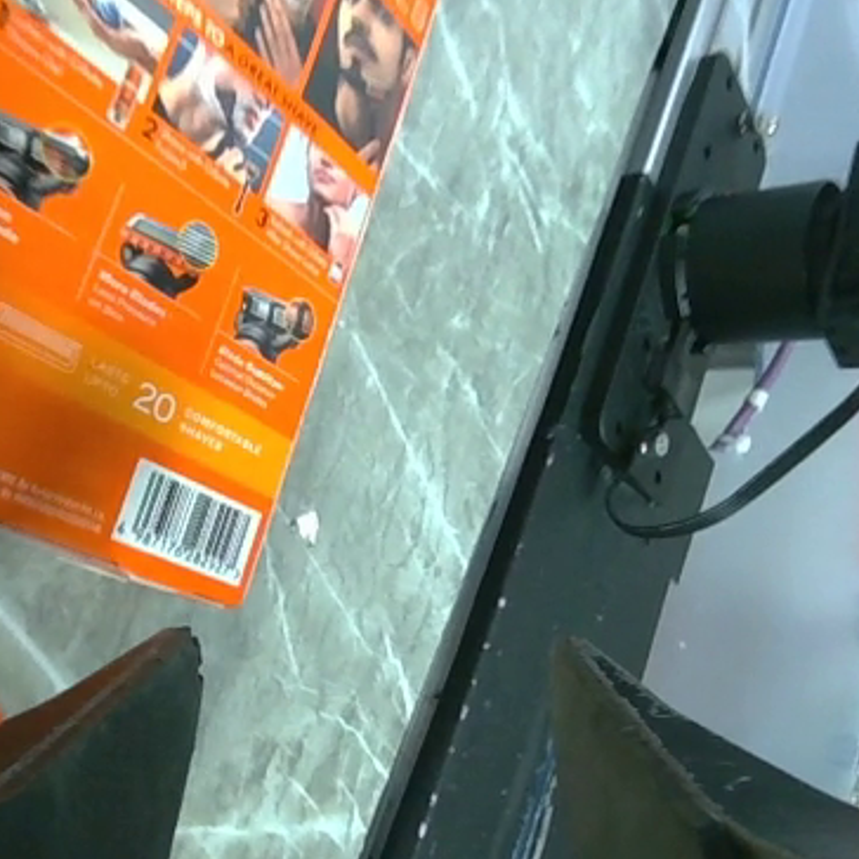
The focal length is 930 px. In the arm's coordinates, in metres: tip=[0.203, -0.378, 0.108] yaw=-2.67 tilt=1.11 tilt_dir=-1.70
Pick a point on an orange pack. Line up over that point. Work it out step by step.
Orange pack: pixel (60, 324)
Going straight down, the gripper lands at: (82, 604)
Error right in the image ≈ -0.019 m
Error up in the image ≈ 0.057 m
Image right, in the arm's axes = (cos(yaw), sin(yaw)) = (cos(-2.67), sin(-2.67)) = (-0.891, -0.454)
Image up, in the arm's axes = (-sin(yaw), cos(yaw)) = (0.454, -0.891)
Move = error right × image right + error up × image up = -0.019 × (-0.891, -0.454) + 0.057 × (0.454, -0.891) = (0.043, -0.042) m
Goal = tip + move = (0.203, -0.378) + (0.043, -0.042) = (0.246, -0.420) m
Length of the move = √(0.043² + (-0.042)²) = 0.060 m
Already lined up (within 0.02 m)? 0.060 ≥ 0.02, so no
